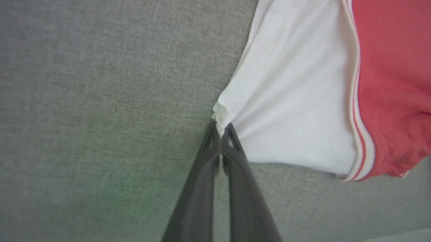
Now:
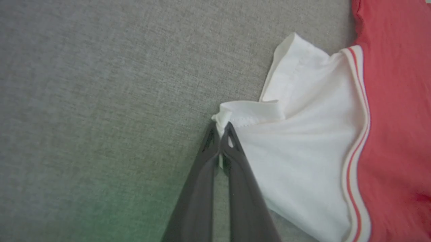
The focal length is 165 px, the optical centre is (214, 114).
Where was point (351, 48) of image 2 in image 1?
out of view
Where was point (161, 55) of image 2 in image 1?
out of view
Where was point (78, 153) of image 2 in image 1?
[82, 72]
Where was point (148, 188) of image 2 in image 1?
[156, 105]
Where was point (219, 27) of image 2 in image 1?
out of view
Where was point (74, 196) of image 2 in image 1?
[83, 114]
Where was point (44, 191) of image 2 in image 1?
[52, 111]
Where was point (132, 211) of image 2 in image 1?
[142, 128]
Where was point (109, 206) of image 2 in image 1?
[119, 123]
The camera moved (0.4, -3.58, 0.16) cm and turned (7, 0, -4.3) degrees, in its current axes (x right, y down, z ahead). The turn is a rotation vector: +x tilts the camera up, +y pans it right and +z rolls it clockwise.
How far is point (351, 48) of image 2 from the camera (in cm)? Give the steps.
In image 1: out of view, so can't triangulate
Estimated depth ≈ 12.2 cm
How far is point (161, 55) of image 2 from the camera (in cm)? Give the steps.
In image 1: out of view, so can't triangulate
Estimated depth ≈ 9.6 cm
